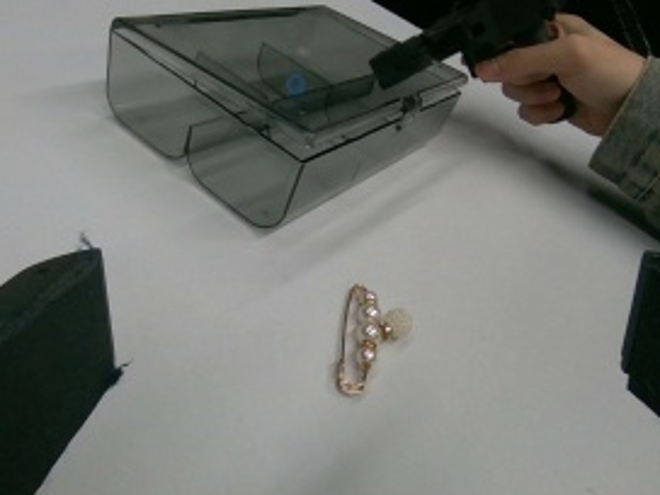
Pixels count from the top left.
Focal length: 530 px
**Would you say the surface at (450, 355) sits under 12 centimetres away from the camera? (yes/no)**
No.

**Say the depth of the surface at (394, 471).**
17.7 centimetres.

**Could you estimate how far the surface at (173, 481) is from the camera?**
15.0 centimetres.

